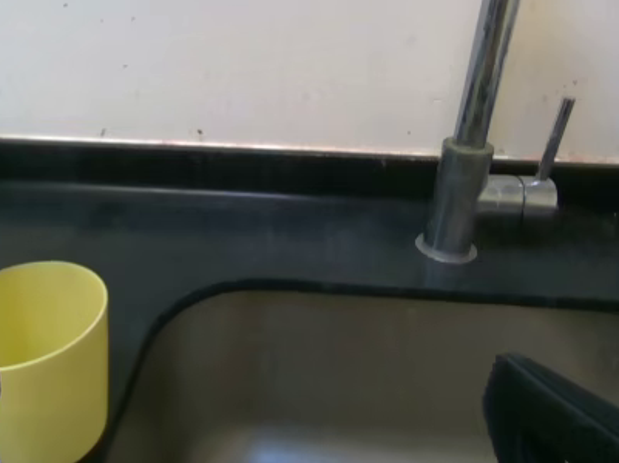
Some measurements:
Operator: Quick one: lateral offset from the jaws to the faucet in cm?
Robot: right: 16.9
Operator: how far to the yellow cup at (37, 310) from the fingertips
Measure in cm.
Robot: 20.1
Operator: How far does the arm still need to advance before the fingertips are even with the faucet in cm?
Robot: 27.4
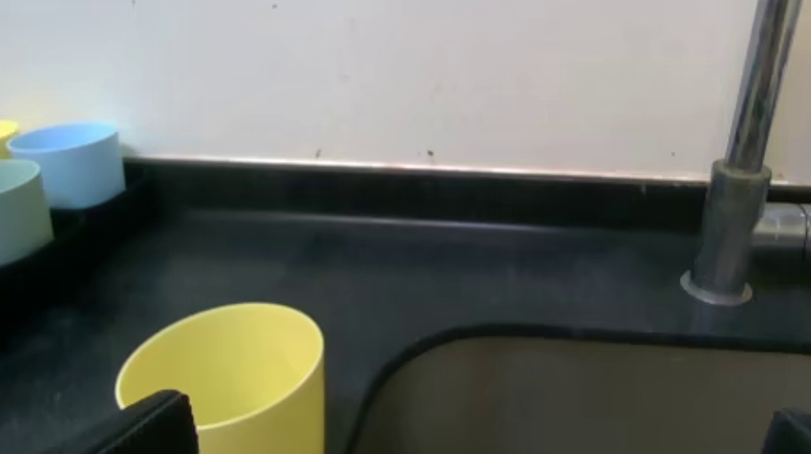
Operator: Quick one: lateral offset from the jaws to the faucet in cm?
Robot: right: 16.9
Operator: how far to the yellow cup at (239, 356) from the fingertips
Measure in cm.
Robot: 20.0
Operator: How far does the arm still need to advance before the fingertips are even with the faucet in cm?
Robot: 27.3
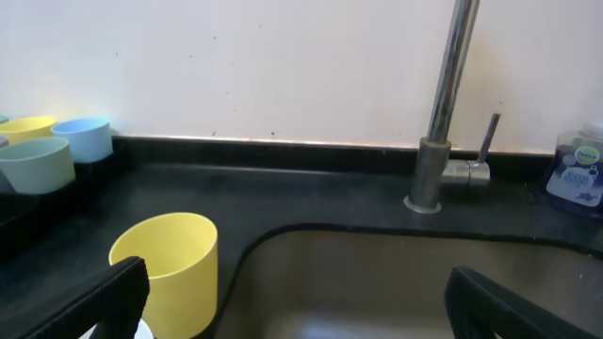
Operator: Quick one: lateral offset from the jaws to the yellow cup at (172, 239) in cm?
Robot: left: 11.2
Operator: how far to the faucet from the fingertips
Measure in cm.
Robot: 33.8
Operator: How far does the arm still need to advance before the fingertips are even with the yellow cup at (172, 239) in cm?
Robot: 13.1
